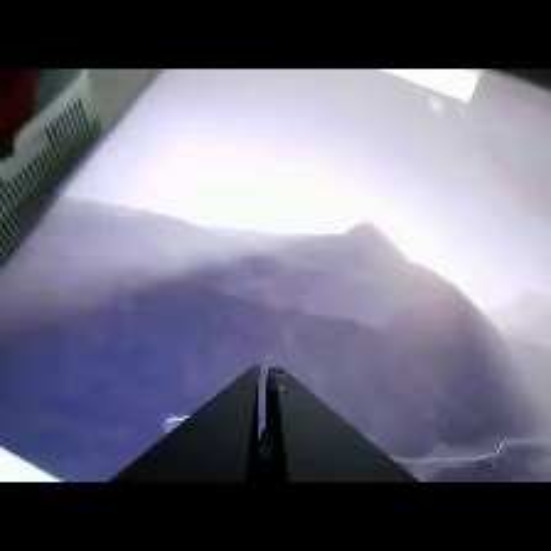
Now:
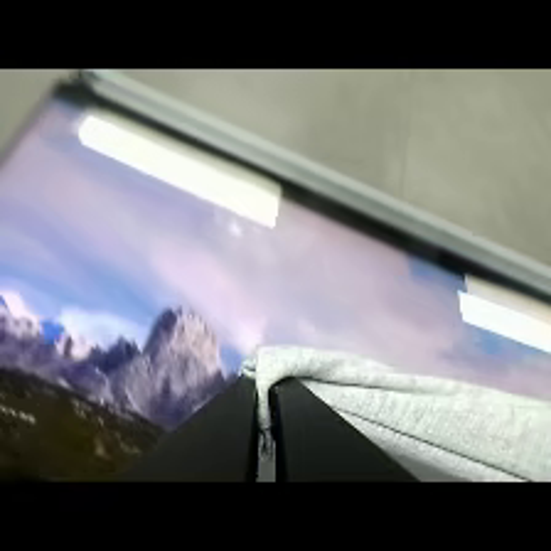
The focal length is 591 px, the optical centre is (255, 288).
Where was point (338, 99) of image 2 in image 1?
out of view
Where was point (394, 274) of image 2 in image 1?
out of view
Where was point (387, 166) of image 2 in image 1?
out of view
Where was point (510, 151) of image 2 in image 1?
out of view
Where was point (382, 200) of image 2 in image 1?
out of view
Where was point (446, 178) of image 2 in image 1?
out of view
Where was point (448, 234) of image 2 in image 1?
out of view
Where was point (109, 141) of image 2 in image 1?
out of view
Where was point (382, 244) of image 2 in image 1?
out of view
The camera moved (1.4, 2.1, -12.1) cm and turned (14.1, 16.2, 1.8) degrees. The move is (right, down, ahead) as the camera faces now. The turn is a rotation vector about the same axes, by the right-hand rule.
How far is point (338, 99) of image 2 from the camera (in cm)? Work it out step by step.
Same point in image 1: out of view, so can't triangulate
Depth ≈ 102.6 cm
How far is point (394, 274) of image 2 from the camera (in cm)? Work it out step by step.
Same point in image 1: out of view, so can't triangulate
Depth ≈ 87.7 cm
